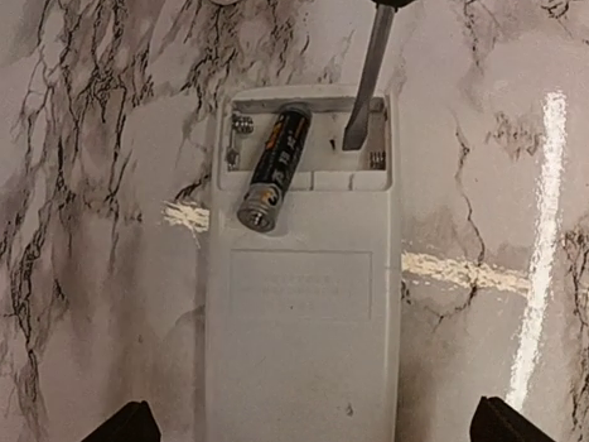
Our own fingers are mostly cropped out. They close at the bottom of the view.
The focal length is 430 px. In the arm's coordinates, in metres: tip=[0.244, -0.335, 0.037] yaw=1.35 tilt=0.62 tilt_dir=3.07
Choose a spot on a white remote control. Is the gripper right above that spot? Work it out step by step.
White remote control: pixel (303, 296)
Spot straight below the gripper: (318, 416)
Error right in the image ≈ -0.003 m
Error up in the image ≈ 0.032 m
Image right, in the arm's axes = (cos(yaw), sin(yaw)) = (cos(1.35), sin(1.35)) = (0.219, 0.976)
Image up, in the arm's axes = (-sin(yaw), cos(yaw)) = (-0.976, 0.219)
Move = error right × image right + error up × image up = -0.003 × (0.219, 0.976) + 0.032 × (-0.976, 0.219) = (-0.032, 0.004) m
Goal = tip + move = (0.244, -0.335) + (-0.032, 0.004) = (0.212, -0.331) m
Distance to move = √((-0.032)² + 0.004²) = 0.032 m
Lined up (within 0.02 m)? 0.032 ≥ 0.02, so no
